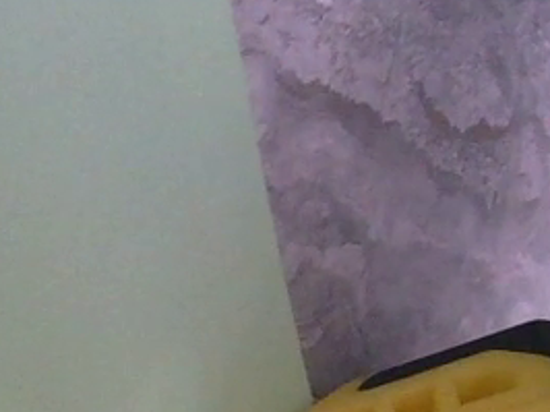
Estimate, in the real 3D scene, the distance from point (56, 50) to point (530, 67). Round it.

13 cm.

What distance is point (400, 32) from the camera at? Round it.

16 cm.

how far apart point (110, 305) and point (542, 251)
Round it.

14 cm.

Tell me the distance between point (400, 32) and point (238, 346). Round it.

7 cm.

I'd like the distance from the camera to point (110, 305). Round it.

12 cm.

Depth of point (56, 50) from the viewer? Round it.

11 cm.

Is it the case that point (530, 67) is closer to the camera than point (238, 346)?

No.

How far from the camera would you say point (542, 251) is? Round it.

22 cm.

